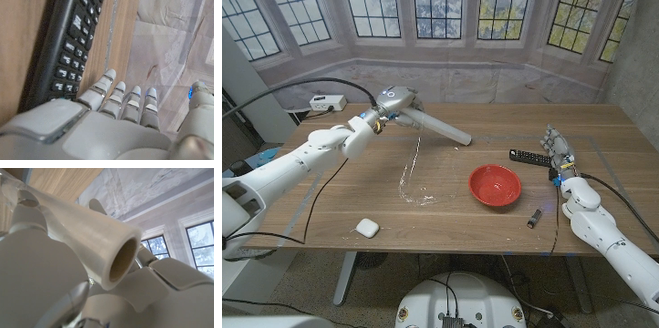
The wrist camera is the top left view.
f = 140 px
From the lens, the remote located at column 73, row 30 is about 4.2 inches away.
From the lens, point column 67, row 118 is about 2.9 inches away.
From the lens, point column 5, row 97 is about 3.8 inches away.
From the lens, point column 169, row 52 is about 17.7 inches away.
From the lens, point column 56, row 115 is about 2.9 inches away.
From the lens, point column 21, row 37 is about 3.9 inches away.
